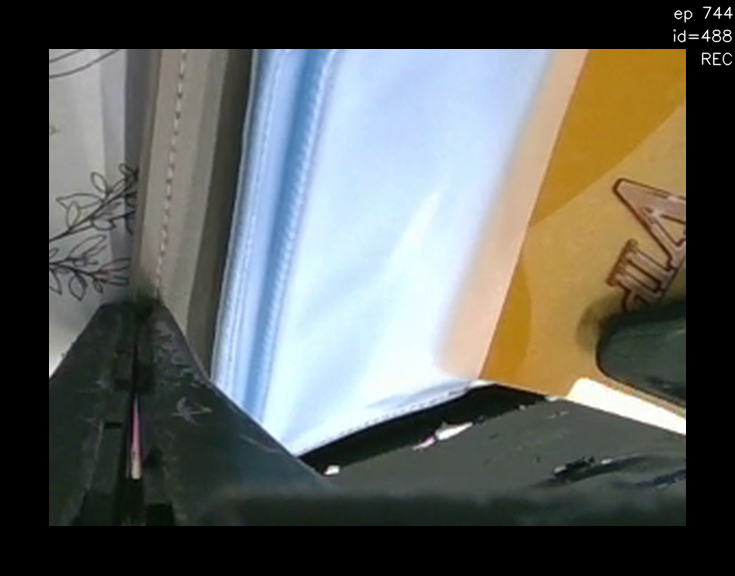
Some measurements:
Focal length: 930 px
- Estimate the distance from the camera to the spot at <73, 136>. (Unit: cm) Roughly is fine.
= 12
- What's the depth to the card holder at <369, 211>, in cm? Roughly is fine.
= 14
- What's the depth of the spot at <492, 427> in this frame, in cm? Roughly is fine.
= 23
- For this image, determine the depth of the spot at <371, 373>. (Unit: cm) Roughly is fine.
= 17
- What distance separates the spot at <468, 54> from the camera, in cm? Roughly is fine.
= 13
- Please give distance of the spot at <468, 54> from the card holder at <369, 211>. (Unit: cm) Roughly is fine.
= 3
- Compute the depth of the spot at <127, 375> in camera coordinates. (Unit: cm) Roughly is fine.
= 11
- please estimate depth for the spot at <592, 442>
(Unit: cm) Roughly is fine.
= 27
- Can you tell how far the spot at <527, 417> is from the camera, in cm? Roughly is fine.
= 24
